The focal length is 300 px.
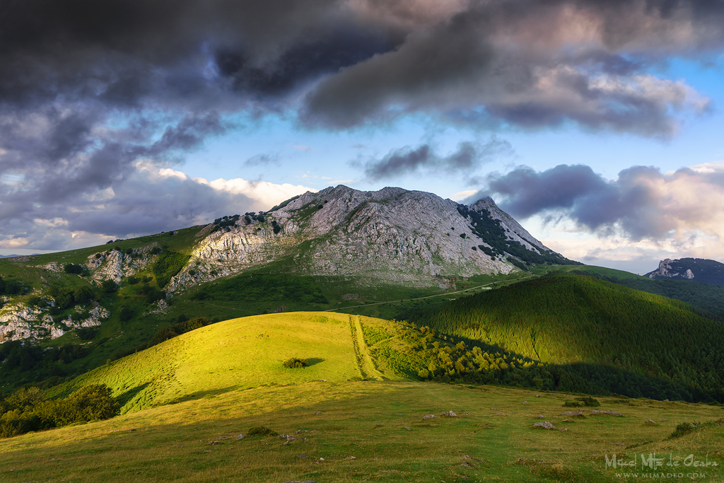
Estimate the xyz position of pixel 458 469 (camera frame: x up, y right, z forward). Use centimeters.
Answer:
(-1701, 719, 2266)

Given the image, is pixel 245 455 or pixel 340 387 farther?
pixel 340 387

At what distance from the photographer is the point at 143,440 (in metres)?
37.1

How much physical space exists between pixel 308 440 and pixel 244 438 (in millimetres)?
8068

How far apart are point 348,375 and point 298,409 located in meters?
29.3

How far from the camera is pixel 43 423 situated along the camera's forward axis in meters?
56.3

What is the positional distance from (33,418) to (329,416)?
56708 mm

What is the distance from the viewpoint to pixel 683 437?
89.5 ft

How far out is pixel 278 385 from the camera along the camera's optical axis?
67.8 metres

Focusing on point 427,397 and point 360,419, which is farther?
point 427,397

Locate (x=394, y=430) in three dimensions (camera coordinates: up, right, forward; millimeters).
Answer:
(-24356, 4242, 39250)

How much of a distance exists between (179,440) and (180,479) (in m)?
16.0

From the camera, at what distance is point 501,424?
43.0 m

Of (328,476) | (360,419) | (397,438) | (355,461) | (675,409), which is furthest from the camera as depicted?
(675,409)

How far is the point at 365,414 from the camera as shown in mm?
47562

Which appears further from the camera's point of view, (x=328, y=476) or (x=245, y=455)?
(x=245, y=455)

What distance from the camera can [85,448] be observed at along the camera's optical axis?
34688 mm

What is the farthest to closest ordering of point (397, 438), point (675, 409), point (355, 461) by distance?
point (675, 409), point (397, 438), point (355, 461)

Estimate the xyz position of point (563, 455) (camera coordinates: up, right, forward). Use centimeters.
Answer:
(-1899, 1783, 2697)

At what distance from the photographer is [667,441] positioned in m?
26.7

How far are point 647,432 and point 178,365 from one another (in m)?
91.7

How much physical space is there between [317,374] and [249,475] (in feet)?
181

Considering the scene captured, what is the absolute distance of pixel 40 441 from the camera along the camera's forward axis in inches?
1628
